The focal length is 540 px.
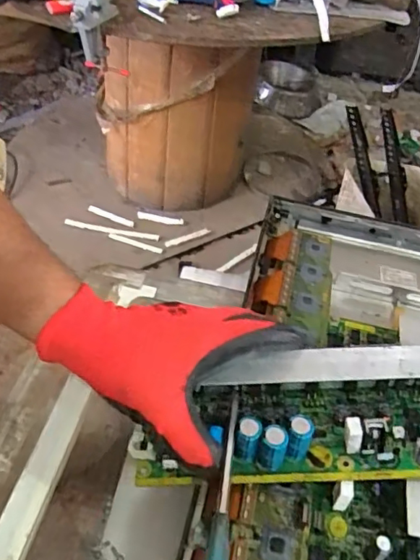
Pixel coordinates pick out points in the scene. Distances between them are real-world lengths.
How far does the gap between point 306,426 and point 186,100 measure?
0.676 meters

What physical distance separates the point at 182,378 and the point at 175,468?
0.229ft

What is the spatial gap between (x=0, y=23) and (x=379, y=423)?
1257 millimetres

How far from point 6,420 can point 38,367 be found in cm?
5.5

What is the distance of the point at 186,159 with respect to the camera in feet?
3.282

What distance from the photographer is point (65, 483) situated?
756 millimetres

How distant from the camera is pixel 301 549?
392 mm

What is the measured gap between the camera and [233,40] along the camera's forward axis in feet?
2.033

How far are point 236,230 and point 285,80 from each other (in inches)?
24.49

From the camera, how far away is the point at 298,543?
0.394 m

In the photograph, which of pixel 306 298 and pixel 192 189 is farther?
pixel 192 189

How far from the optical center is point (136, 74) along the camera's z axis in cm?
89.7

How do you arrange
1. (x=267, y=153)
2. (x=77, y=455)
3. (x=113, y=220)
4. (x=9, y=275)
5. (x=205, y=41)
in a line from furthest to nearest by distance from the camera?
1. (x=267, y=153)
2. (x=113, y=220)
3. (x=77, y=455)
4. (x=205, y=41)
5. (x=9, y=275)

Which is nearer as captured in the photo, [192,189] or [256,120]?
[192,189]

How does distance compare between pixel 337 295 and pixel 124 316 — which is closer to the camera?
pixel 124 316

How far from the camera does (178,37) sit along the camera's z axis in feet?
2.016

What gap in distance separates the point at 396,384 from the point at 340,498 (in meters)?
0.099

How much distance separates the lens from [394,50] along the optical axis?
5.052 feet

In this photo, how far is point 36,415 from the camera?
1.585 feet

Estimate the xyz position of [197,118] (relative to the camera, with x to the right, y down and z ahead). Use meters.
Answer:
(-0.021, -0.290, 0.938)

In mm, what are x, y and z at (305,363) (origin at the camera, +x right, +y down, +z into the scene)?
(74, 62, 423)

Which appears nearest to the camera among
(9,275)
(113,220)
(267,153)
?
(9,275)

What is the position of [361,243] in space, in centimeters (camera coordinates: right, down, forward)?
(18.3, -4.6, 64.5)
